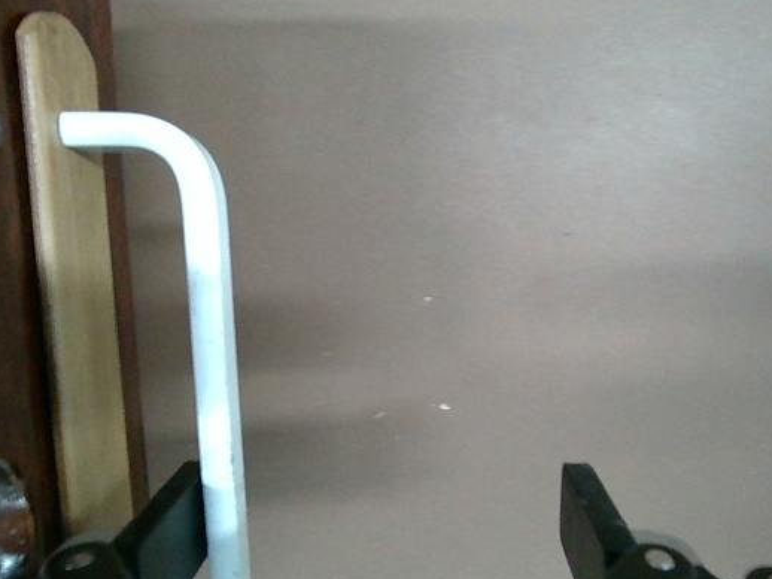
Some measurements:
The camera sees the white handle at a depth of 130 mm.
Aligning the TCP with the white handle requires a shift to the left.
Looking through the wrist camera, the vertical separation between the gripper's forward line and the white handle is 99 mm up.
